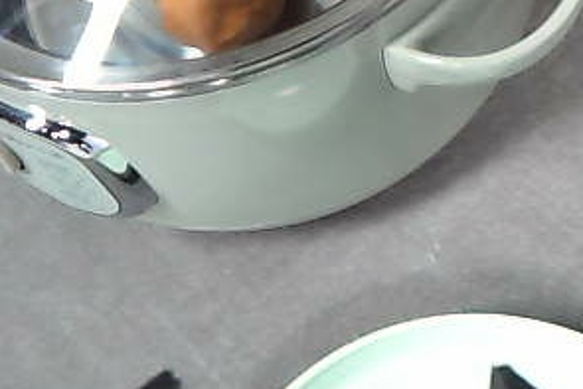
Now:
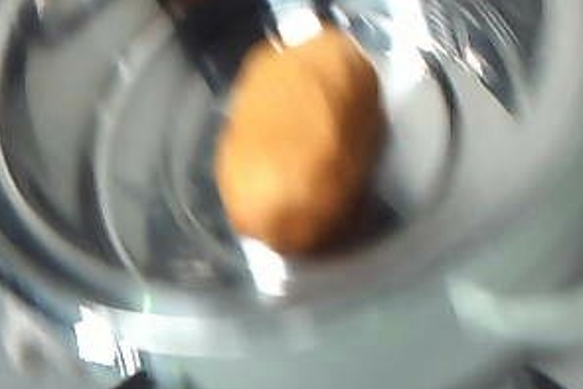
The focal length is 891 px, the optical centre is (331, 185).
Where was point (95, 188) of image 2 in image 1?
[24, 3]
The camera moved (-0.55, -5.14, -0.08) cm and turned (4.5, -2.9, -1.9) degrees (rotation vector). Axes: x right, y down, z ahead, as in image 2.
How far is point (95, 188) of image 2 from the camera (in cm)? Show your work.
Match in image 1: (24, 3)
Lens distortion: small
Without the rotation = (24, 3) rotated by (-4.5, 2.9, 1.9) degrees = (82, 68)
Disparity in y = 68 - 188 = -120 px
Pixels from centre = 68 - 185 = -117 px
Depth = (focal length · move down - pixels from centre · move ahead) / disparity = (891 · (-5.14) - (-117) · (-0.08)) / (-120) = (-4579.74 - 9.36) / (-120) = -4589.1 / (-120) = 38.2 cm
